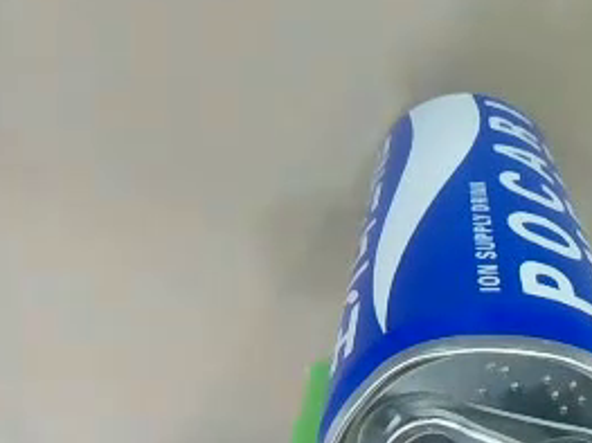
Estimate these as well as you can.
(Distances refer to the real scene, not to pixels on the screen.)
[INFO] straight-line distance point <395, 401> to point <289, 95>: 15 centimetres
[INFO] camera-to-point <379, 124> distance: 24 centimetres
[INFO] camera depth of point <289, 95>: 24 centimetres
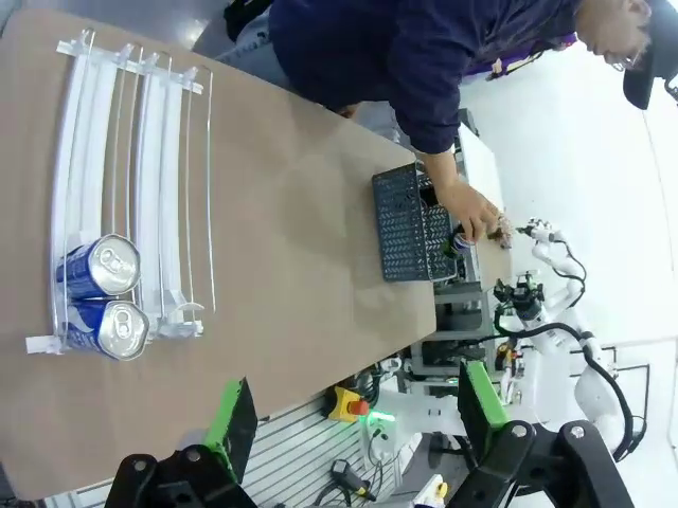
[INFO] straight-line distance point <673, 180> to point <307, 378>: 446 centimetres
[INFO] camera-to-point <289, 160> distance: 70 centimetres
[INFO] camera depth of point <673, 180>: 299 centimetres
